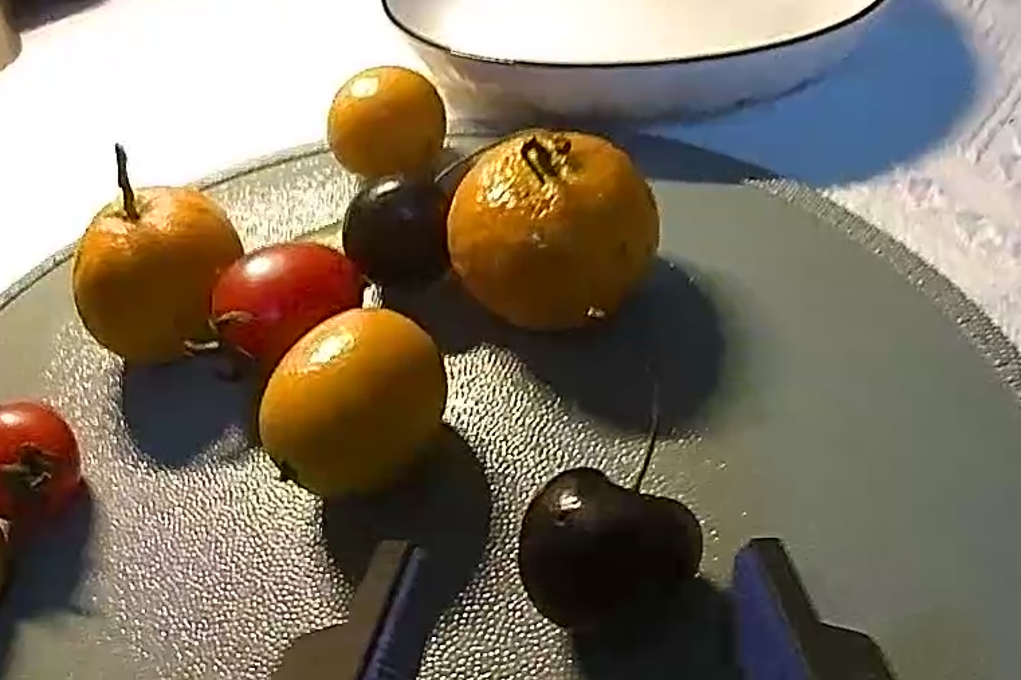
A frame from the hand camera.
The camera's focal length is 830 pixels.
1. Advising a photographer using on-camera flash on two matching objects: which risks being underexposed, the dark round fruit at (397, 227) or the dark cherry at (608, 546)?
the dark round fruit
2. With the origin at the dark cherry at (608, 546) and x increasing to the left in the image, is the dark round fruit at (397, 227)'s x coordinate negative or positive?
positive
3. From the camera's view, the dark cherry at (608, 546) is on which side of the dark round fruit at (397, 227): left or right?
right
